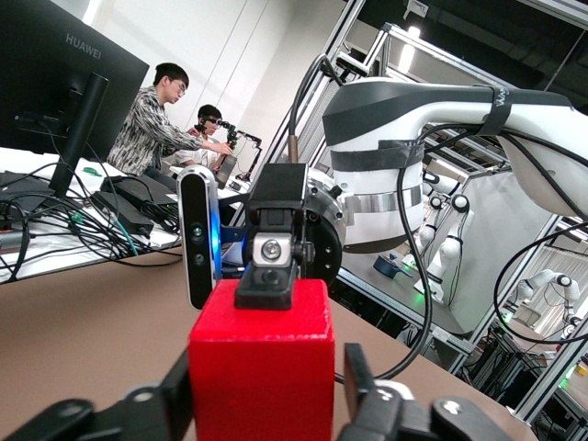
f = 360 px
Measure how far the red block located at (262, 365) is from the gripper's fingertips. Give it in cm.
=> 5.7
